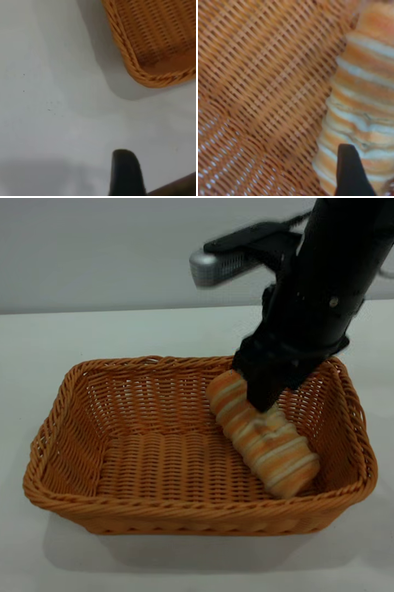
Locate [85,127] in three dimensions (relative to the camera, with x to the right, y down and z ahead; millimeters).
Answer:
(-17, 39, 486)

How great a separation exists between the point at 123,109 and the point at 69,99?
2.94 inches

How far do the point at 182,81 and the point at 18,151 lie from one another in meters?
0.22

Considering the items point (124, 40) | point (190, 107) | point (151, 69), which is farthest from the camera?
point (190, 107)

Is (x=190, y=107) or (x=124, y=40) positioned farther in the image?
(x=190, y=107)

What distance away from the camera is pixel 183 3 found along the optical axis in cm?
50.8

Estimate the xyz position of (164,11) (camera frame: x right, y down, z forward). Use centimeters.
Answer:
(8.9, -11.6, 50.1)

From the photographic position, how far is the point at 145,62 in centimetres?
49.1

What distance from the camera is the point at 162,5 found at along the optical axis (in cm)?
50.2

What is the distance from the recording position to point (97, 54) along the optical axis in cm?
50.6

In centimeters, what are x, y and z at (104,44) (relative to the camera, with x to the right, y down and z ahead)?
(0.9, -7.5, 51.0)

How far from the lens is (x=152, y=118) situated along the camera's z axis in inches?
19.78

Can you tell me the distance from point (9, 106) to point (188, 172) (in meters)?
0.25

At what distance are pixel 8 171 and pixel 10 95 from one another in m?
0.10

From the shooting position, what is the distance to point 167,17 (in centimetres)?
50.0

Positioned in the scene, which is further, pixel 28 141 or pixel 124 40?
pixel 28 141

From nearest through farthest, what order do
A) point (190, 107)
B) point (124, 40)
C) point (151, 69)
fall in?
1. point (124, 40)
2. point (151, 69)
3. point (190, 107)

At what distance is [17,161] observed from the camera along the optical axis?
0.47m

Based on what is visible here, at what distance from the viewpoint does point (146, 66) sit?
488 mm

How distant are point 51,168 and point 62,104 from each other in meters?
0.09

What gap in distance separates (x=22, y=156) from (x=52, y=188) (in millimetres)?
56

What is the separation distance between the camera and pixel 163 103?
50.9 cm

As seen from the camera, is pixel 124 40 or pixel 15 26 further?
pixel 15 26
